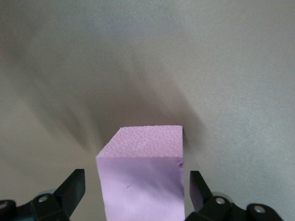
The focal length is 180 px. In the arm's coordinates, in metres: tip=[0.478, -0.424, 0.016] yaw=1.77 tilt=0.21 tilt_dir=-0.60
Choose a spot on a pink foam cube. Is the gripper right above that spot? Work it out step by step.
Pink foam cube: at (143, 184)
Going straight down, the gripper lands at: (137, 179)
Gap right in the image ≈ 0.013 m
Gap up in the image ≈ 0.022 m (measured in the arm's xy plane; from this camera angle, the point appears below the landing spot)
Image right, in the arm's axes = (cos(yaw), sin(yaw)) = (cos(1.77), sin(1.77)) = (-0.198, 0.980)
Image up, in the arm's axes = (-sin(yaw), cos(yaw)) = (-0.980, -0.198)
Move = gap right × image right + gap up × image up = 0.013 × (-0.198, 0.980) + 0.022 × (-0.980, -0.198) = (-0.024, 0.008) m
Goal = tip + move = (0.478, -0.424) + (-0.024, 0.008) = (0.454, -0.416) m
Length of the move = √((-0.024)² + 0.008²) = 0.025 m
Lined up (within 0.02 m)? 0.025 ≥ 0.02, so no
